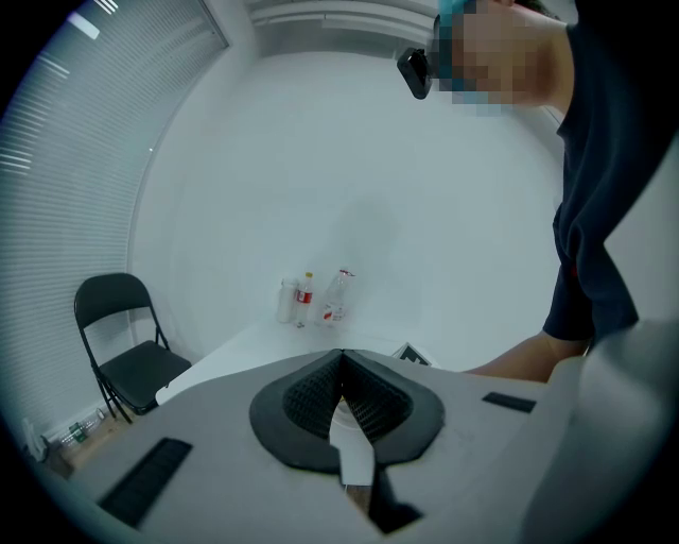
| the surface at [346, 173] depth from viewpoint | 68 cm |
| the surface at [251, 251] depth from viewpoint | 70 cm |
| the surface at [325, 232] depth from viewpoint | 69 cm |
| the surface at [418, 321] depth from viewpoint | 70 cm |
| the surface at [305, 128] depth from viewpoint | 67 cm |
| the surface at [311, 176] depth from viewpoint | 68 cm |
